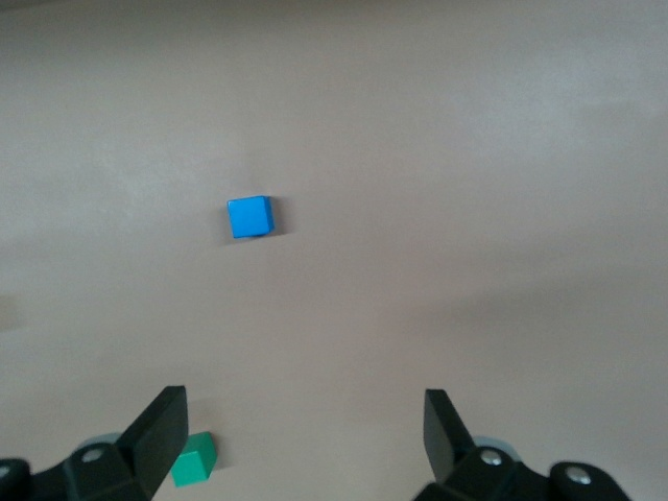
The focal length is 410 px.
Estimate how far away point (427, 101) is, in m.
0.544
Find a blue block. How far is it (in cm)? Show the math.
Location: (252, 218)
Endpoints: (229, 220), (272, 213)
Span in the image = √((272 - 229)² + (220 - 213)²) = 44 px
Actual span ≈ 5.5 cm
Distance from the camera = focal length × actual span / span in the image = 410 × 5.5 / 44 = 51.2 cm
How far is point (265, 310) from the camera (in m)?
0.584
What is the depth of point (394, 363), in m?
0.598
